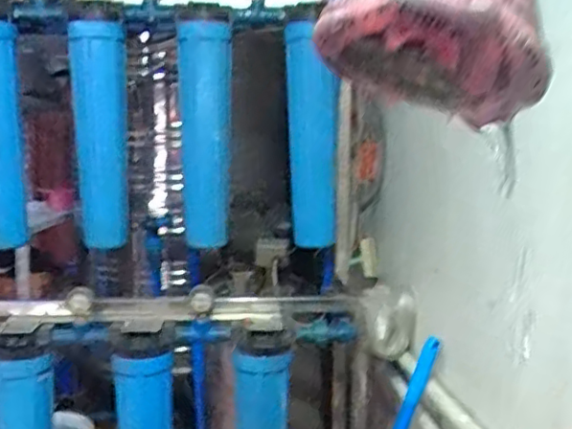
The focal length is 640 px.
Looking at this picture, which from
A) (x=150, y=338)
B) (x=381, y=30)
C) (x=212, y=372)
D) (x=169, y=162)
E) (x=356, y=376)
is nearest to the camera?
(x=381, y=30)

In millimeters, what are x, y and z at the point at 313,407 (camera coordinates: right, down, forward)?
(94, 651, 2139)

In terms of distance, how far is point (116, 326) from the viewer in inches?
53.80

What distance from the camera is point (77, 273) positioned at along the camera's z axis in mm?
2707

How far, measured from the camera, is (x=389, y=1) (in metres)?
0.132

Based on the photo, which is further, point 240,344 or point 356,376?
point 356,376

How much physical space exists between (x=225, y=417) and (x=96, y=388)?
103.1 centimetres

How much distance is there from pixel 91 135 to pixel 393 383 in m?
0.963

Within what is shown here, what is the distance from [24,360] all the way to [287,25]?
3.109 ft

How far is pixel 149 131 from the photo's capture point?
8.048ft

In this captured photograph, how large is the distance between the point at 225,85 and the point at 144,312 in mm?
588

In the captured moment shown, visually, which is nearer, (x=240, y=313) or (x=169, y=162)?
(x=240, y=313)

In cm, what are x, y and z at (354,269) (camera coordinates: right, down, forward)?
(20.8, 16.8, 194.6)

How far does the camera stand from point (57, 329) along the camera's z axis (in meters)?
1.361

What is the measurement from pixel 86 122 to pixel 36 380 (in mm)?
639

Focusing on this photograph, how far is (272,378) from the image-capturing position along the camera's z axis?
1.357 metres

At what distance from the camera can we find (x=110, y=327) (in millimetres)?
1371

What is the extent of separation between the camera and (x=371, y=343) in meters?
1.459

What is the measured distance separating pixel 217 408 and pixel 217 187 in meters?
0.760

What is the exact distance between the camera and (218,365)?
1.855 meters

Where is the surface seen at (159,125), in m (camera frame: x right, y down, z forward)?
(-0.481, -0.337, 2.415)

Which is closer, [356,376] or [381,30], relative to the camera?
[381,30]

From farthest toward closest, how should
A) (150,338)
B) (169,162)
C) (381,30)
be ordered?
1. (169,162)
2. (150,338)
3. (381,30)
